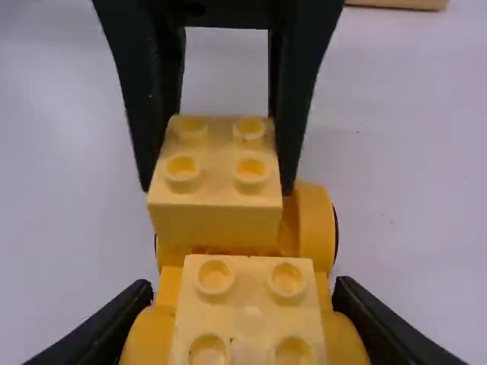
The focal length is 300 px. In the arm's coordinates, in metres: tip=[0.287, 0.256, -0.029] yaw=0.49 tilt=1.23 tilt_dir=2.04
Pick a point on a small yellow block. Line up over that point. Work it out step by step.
Small yellow block: at (249, 309)
Spot straight below the gripper: (246, 295)
Gap right in the picture ≈ -0.001 m
Gap up in the picture ≈ -0.017 m
Picture right, in the arm's axes = (cos(yaw), sin(yaw)) = (cos(0.49), sin(0.49)) = (0.882, 0.471)
Picture up, in the arm's axes = (-sin(yaw), cos(yaw)) = (-0.471, 0.882)
Move = gap right · picture right + gap up · picture up = -0.001 · (0.882, 0.471) + (-0.017) · (-0.471, 0.882) = (0.007, -0.015) m
Goal = tip + move = (0.287, 0.256) + (0.007, -0.015) = (0.294, 0.241) m
Distance to move = √(0.007² + (-0.015)²) = 0.017 m
Lined up to begin with (within 0.02 m)? 0.017 < 0.02, so yes
